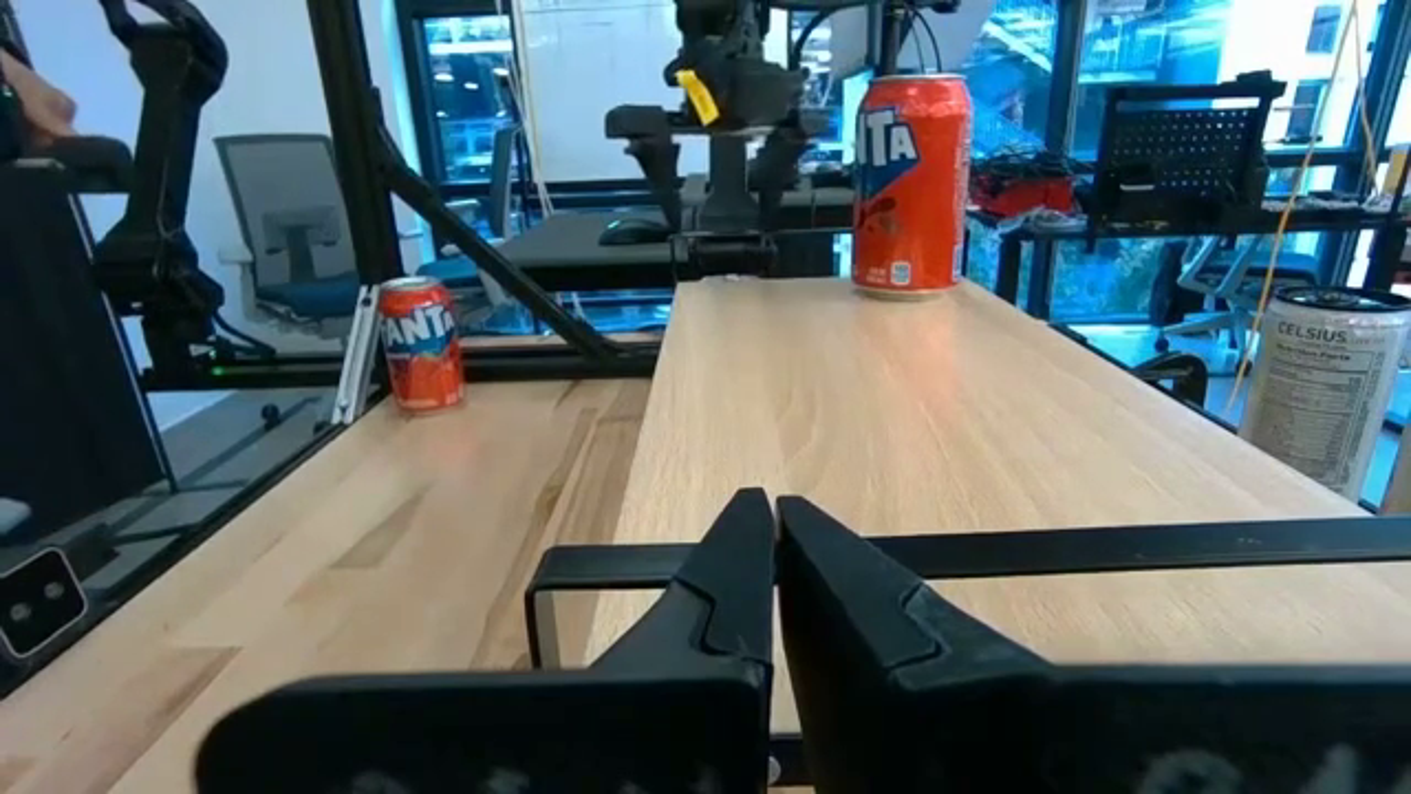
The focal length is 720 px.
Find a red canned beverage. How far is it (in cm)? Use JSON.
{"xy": [913, 113], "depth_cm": 38.3}
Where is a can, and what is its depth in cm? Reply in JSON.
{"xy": [1334, 327], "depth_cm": 34.2}
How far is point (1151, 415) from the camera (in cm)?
25.1
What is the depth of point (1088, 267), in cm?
358.1
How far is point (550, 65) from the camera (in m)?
3.234
